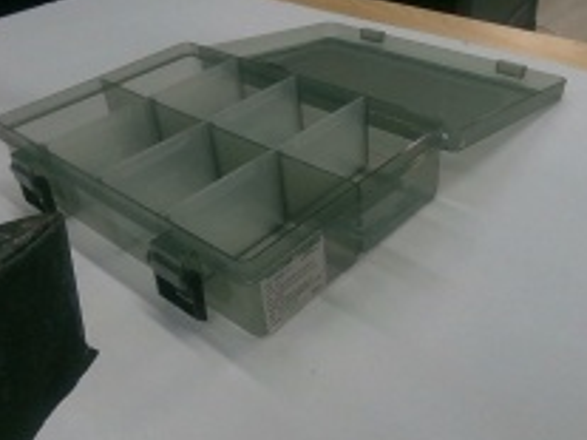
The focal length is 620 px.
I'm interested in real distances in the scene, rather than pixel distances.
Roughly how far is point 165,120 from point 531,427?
9.34 inches

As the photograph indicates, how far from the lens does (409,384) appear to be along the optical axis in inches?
8.53

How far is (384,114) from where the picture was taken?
1.026 feet

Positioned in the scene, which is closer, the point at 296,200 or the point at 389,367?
the point at 389,367

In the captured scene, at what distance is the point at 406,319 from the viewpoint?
0.244 m

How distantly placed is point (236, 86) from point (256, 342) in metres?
0.186

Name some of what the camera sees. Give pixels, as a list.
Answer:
- smoky clear compartment box (228, 166)

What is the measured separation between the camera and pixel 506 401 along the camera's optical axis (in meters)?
0.205

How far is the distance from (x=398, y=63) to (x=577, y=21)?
227.5 cm

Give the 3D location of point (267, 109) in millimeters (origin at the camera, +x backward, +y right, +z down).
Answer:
(-336, -13, -59)

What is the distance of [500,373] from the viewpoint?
21.6 centimetres

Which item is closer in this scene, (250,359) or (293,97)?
(250,359)

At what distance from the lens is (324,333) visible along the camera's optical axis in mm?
242

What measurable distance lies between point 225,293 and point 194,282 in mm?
13

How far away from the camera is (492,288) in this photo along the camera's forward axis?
0.831 feet

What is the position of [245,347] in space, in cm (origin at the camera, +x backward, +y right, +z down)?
(-24.0, -1.8, 5.0)

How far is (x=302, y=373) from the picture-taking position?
22.6 centimetres
